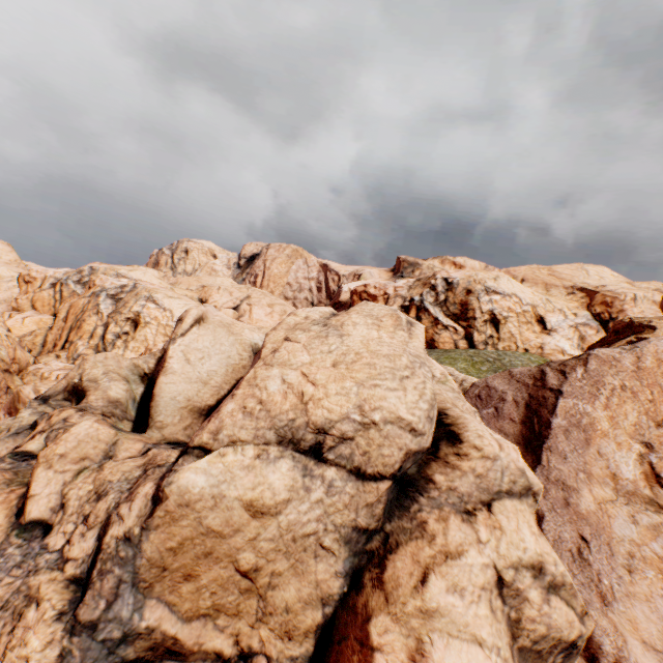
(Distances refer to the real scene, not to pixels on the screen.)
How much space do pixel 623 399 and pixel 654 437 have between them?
24.6 inches

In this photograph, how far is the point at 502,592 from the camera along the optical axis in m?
2.85

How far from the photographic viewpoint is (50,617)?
3.28 metres

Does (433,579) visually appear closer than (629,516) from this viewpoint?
Yes

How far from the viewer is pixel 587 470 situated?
16.4ft

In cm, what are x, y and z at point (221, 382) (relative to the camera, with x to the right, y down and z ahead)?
(-215, 100, 647)

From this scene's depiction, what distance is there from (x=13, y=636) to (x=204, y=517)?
2064 mm

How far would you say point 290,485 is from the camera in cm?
346

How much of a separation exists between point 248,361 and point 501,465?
5091mm

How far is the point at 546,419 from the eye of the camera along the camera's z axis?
17.8ft

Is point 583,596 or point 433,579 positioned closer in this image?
point 433,579

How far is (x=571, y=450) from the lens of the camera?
5133 mm

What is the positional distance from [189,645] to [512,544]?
133 inches

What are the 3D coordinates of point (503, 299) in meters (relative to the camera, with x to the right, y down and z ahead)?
(28.97, -5.31, 55.69)

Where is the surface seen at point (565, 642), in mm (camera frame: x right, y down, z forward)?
(1948, 2595, 2764)

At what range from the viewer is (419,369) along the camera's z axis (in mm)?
4027

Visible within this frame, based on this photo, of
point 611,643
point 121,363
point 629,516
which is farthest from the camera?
point 121,363

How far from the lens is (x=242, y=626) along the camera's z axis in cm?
346

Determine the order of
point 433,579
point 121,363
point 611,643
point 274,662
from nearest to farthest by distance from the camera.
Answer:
point 433,579 → point 274,662 → point 611,643 → point 121,363

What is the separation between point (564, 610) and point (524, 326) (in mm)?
61012

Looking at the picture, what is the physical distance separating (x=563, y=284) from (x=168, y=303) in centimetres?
7063

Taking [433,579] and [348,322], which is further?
[348,322]

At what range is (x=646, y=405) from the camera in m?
5.14
